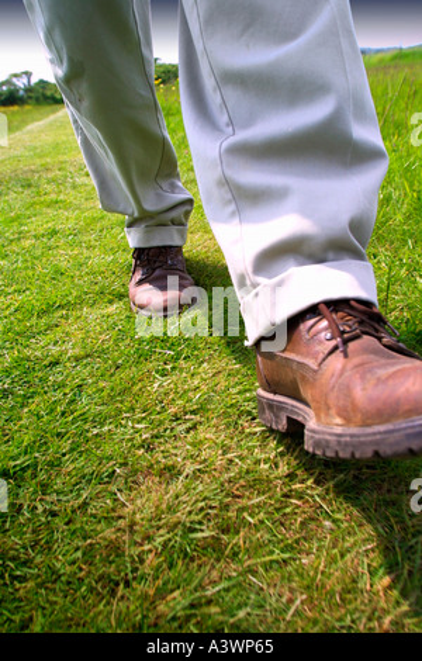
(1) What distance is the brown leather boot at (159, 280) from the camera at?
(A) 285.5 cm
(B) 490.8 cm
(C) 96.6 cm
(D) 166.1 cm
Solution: C
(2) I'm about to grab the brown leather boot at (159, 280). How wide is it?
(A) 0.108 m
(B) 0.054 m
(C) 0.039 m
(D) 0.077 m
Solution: A
